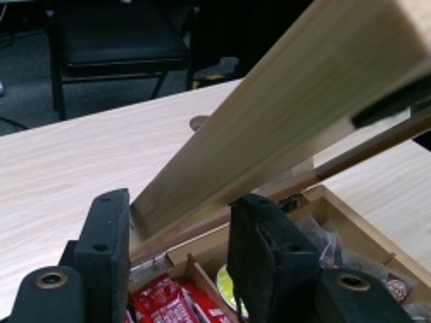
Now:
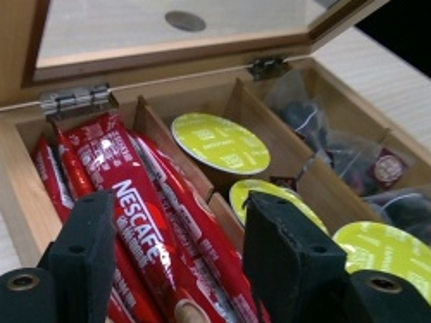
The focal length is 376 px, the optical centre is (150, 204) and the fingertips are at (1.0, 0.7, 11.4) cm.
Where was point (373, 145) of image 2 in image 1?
[381, 267]
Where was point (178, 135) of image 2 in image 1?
[222, 290]
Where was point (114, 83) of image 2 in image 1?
[168, 246]
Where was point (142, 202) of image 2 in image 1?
out of view
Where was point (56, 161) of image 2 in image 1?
out of view
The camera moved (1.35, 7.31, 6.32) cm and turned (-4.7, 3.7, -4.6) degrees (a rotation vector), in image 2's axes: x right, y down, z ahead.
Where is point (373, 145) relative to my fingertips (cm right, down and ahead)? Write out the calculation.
In image 1: (381, 267)
Lens distortion: small
Without the rotation = (381, 267) rotated by (4.7, -3.7, 4.6) degrees = (342, 250)
Shift in y = 250 - 145 = 105 px
Pixels from centre = 250 - 204 = 46 px
Depth = (focal length · move down - pixels from centre · move ahead) / shift = (376 · 7.31 - 46 · 6.32) / 105 = (2748.56 - 290.72) / 105 = 2457.84 / 105 = 23.4 cm
Right of the camera = (x - centre x) · depth / focal length = (373 - 150) · 23.4 / 376 = 13.9 cm
Down from the camera = (y - centre y) · depth / focal length = (145 - 204) · 23.4 / 376 = -3.7 cm
From the fingertips = (right, down, depth) - fingertips = (13.9, -3.7, 23.4) - (1.0, 0.7, 11.4) = (12.9, -4.4, 12.0) cm
Would the fingertips close on that exact spot? no
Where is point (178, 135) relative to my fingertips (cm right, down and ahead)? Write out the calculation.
In image 1: (222, 290)
Lens distortion: small
Without the rotation = (222, 290) rotated by (4.7, -3.7, 4.6) degrees = (190, 262)
Shift in y = 262 - 135 = 127 px
Pixels from centre = 262 - 204 = 58 px
Depth = (focal length · move down - pixels from centre · move ahead) / shift = (376 · 7.31 - 58 · 6.32) / 127 = (2748.56 - 366.56) / 127 = 2382 / 127 = 18.8 cm
Right of the camera = (x - centre x) · depth / focal length = (178 - 150) · 18.8 / 376 = 1.4 cm
Down from the camera = (y - centre y) · depth / focal length = (135 - 204) · 18.8 / 376 = -3.5 cm
From the fingertips = (right, down, depth) - fingertips = (1.4, -3.5, 18.8) - (1.0, 0.7, 11.4) = (0.4, -4.2, 7.4) cm
Would the fingertips close on that exact spot? no
